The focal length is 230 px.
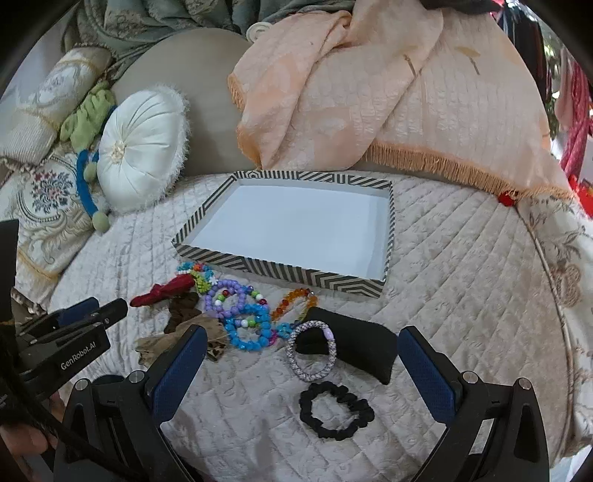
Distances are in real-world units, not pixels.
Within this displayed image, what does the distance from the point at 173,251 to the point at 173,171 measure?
0.243 metres

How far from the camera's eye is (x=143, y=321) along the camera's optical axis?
0.279 m

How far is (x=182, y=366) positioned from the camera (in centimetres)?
8.0

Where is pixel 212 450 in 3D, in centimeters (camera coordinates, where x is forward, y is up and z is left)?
(16.6, -19.4, 8.9)

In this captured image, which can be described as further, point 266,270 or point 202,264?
point 202,264

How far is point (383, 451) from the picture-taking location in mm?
151

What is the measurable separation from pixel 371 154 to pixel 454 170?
19.8 centimetres

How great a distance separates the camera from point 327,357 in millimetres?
225

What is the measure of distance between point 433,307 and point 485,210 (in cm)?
29.8

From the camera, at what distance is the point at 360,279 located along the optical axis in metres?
0.246

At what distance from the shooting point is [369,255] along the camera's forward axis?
309 millimetres

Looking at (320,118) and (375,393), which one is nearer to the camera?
(375,393)

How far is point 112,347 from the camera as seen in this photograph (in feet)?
0.830

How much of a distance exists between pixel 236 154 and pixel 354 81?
1.195 ft

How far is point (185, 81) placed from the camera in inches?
16.78

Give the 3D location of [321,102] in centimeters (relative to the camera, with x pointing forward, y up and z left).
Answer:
(39.3, 33.7, -4.9)

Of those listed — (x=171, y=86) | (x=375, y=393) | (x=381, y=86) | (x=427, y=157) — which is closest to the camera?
(x=375, y=393)

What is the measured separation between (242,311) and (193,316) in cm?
6.5

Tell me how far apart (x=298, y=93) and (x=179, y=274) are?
42.2 cm

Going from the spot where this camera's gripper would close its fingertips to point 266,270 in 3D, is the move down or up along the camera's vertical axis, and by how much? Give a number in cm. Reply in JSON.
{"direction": "up", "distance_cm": 2.7}

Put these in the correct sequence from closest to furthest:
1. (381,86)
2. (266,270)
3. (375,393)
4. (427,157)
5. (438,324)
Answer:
(375,393) → (438,324) → (266,270) → (381,86) → (427,157)

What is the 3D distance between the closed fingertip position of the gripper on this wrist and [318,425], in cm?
10.9

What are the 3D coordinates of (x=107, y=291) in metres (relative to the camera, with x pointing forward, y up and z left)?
(0.330, -0.055, 0.372)

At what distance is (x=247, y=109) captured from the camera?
414mm

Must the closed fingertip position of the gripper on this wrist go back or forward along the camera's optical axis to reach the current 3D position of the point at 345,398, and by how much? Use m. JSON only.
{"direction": "forward", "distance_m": 0.054}

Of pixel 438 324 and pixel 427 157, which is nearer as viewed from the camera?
pixel 438 324

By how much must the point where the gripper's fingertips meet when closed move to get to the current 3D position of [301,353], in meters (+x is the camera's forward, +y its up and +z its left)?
(0.097, -0.057, -0.002)
